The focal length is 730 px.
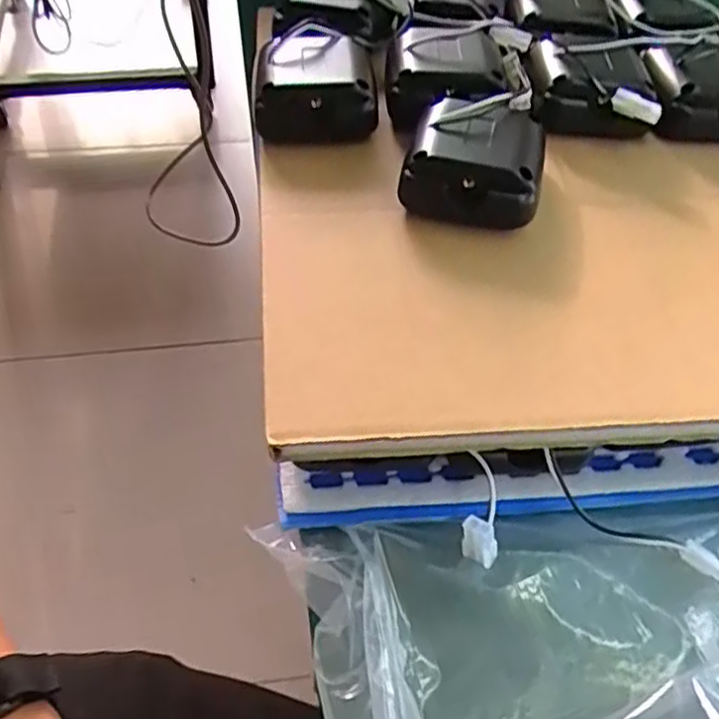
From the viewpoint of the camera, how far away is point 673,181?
37.8 centimetres

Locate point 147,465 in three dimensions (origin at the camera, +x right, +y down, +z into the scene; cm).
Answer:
(-45.2, 22.7, 154.7)

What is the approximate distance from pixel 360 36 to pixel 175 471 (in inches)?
50.48

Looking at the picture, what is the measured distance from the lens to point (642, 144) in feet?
1.30

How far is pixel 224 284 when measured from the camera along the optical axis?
1212mm

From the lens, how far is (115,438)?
149.1 cm

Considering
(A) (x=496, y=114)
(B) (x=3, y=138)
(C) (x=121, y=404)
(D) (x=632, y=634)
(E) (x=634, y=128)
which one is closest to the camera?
(D) (x=632, y=634)

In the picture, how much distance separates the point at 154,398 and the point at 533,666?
49.87 inches

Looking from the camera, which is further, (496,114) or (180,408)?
(180,408)

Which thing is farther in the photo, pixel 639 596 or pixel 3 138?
pixel 3 138

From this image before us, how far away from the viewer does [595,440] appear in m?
0.28

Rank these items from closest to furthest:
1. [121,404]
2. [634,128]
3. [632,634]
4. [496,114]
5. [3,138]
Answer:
[632,634], [496,114], [634,128], [121,404], [3,138]

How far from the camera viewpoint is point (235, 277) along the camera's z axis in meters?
1.19

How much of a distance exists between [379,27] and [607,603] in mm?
337

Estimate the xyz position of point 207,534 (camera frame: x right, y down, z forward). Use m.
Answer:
(-0.341, 0.392, 1.631)

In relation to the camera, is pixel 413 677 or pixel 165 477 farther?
pixel 165 477

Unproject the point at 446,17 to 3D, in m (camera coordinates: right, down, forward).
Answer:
(0.053, -0.207, 0.441)

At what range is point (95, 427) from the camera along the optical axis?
1469 millimetres

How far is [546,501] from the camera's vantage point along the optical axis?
0.32 m

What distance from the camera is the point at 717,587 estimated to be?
0.28m

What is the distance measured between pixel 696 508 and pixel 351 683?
0.557 feet

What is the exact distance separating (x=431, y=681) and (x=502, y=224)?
0.656ft

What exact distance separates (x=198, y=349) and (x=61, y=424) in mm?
336
